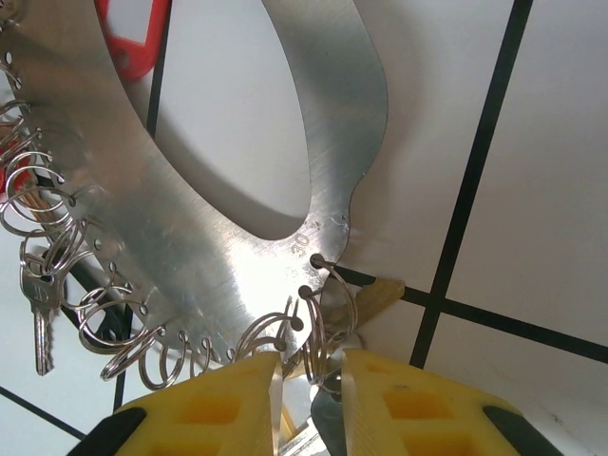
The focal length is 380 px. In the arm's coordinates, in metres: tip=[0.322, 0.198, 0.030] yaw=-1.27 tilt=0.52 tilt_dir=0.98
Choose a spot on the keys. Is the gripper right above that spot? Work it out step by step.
Keys: pixel (372, 296)
Spot straight below the gripper: (328, 349)
Gap right in the picture ≈ 0.012 m
Gap up in the picture ≈ 0.015 m
Picture right, in the arm's axes = (cos(yaw), sin(yaw)) = (cos(-1.27), sin(-1.27)) = (0.296, -0.955)
Picture up, in the arm's axes = (-sin(yaw), cos(yaw)) = (0.955, 0.296)
Move = gap right · picture right + gap up · picture up = 0.012 · (0.296, -0.955) + 0.015 · (0.955, 0.296) = (0.018, -0.007) m
New position = tip + move = (0.322, 0.198) + (0.018, -0.007) = (0.340, 0.191) m
Length of the move = √(0.018² + (-0.007)²) = 0.019 m
Lined up (within 0.02 m)? 0.019 < 0.02, so yes
